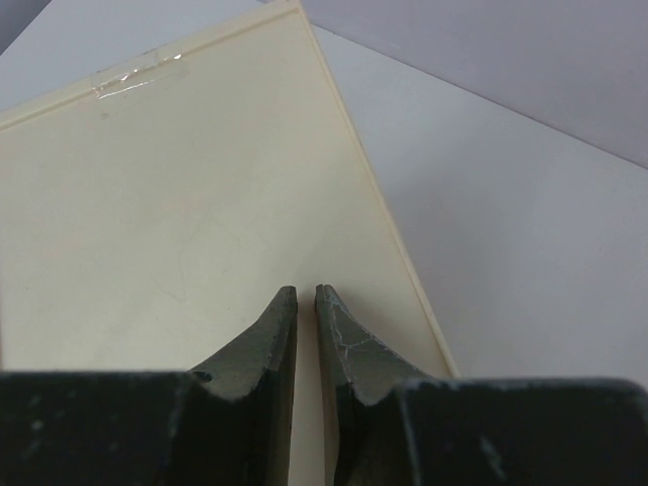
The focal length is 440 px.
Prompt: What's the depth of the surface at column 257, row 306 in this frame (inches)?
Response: Around 5.7 inches.

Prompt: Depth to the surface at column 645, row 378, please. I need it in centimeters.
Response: 32.8 centimeters or so.

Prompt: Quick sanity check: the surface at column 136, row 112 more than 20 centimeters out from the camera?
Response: no

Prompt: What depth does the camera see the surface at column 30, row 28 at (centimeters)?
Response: 51.4 centimeters from the camera.

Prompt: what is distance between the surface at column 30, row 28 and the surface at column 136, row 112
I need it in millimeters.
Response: Roughly 488 millimeters.

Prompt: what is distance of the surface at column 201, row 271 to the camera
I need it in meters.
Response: Around 0.151 meters.

